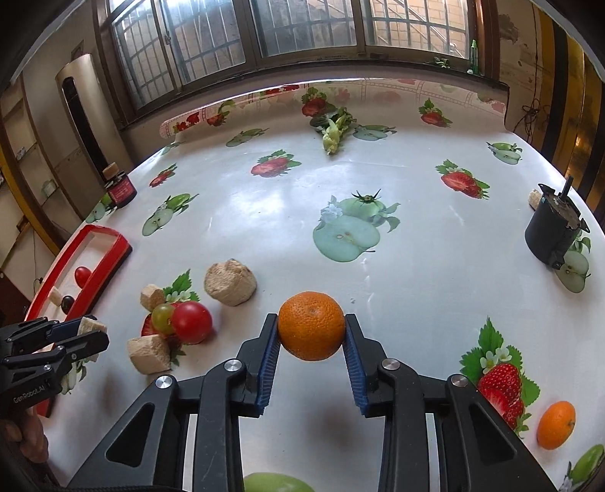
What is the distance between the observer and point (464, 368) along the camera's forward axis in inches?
4.40

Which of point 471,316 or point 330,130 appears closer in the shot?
point 471,316

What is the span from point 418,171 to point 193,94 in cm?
158.1

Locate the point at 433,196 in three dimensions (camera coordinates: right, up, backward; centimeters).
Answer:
(14.7, 5.7, -23.2)

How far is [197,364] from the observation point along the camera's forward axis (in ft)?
0.484

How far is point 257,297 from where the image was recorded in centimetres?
18.1

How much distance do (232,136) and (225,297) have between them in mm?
447

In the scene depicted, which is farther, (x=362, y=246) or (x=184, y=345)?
(x=362, y=246)

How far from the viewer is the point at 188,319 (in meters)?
0.148

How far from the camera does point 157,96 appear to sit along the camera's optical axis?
1442 millimetres

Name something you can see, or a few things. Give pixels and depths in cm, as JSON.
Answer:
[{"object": "orange", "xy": [311, 326], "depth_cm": 9.7}]

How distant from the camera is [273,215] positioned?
0.248 meters

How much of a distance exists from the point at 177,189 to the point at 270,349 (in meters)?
0.357

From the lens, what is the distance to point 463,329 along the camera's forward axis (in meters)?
0.131

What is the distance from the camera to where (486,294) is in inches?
5.62

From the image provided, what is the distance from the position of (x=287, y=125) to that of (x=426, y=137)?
11.26 inches

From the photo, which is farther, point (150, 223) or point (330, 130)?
point (330, 130)

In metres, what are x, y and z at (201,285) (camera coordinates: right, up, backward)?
(-0.092, -0.035, -0.199)
